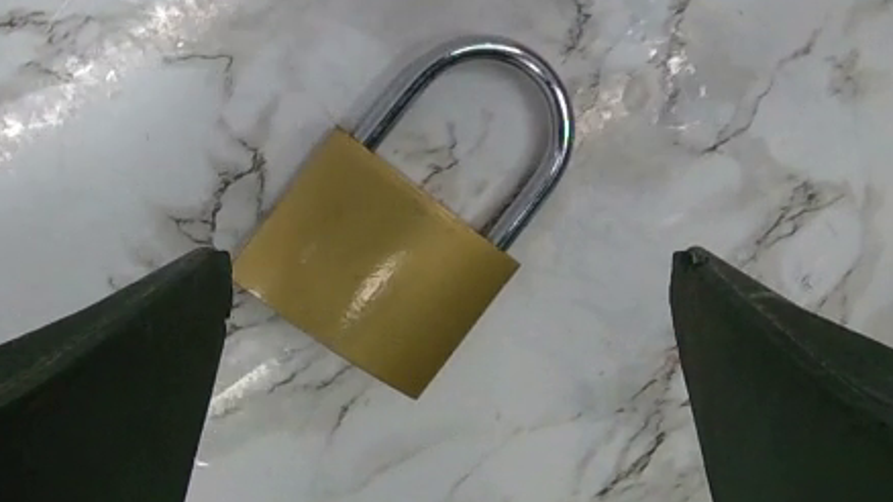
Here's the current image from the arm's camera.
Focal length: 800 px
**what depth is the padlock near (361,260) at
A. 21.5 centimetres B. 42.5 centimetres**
A

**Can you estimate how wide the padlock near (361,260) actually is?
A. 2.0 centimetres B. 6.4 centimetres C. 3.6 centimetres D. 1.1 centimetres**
B

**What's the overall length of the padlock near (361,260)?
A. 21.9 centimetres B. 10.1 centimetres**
B

